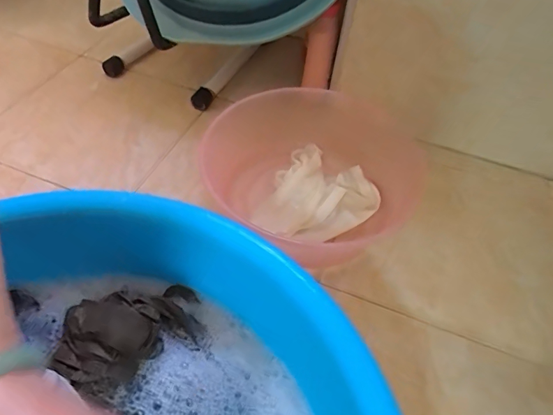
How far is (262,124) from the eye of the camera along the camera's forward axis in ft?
2.112

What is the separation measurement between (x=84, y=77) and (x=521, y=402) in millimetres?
853

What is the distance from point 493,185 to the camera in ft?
2.231

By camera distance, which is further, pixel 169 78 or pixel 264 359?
pixel 169 78

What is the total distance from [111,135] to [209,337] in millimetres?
427

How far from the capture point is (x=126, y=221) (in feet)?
1.255

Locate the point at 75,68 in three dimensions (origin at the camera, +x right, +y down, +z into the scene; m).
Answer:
(-0.392, -0.271, 0.798)

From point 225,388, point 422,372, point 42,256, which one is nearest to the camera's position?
point 225,388

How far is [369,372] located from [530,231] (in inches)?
17.96

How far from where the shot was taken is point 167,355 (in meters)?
0.378

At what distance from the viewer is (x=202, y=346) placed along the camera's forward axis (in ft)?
1.281

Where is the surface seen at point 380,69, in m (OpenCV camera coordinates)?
(0.181, -0.239, 0.711)

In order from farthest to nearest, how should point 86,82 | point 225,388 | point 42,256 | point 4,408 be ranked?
1. point 86,82
2. point 42,256
3. point 225,388
4. point 4,408

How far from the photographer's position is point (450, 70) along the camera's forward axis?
671mm

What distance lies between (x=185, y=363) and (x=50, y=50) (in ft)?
2.448

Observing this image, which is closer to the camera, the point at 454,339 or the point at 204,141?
the point at 454,339

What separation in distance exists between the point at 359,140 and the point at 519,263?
0.967 ft

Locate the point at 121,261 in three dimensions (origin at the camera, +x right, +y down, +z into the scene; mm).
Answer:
(-153, 54, 406)

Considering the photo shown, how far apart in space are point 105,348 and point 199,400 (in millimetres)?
93

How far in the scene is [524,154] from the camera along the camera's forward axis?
2.355 feet

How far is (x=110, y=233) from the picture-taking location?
392 millimetres

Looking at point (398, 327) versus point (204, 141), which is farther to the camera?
point (204, 141)

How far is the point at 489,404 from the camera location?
0.450 meters
